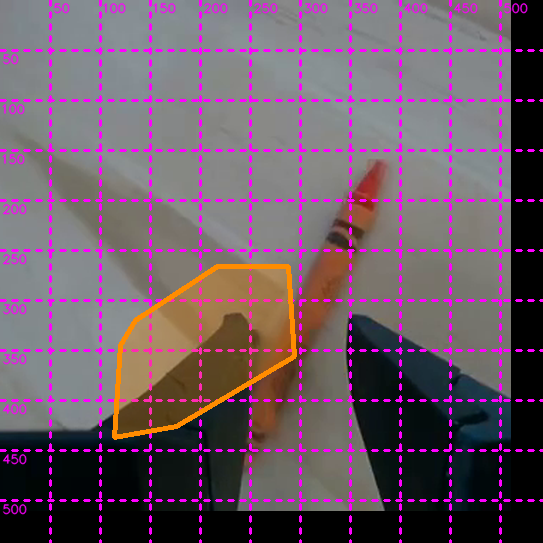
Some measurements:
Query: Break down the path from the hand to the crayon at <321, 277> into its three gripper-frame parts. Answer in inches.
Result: 0.2 inches right / 0.2 inches up / 0.8 inches forward
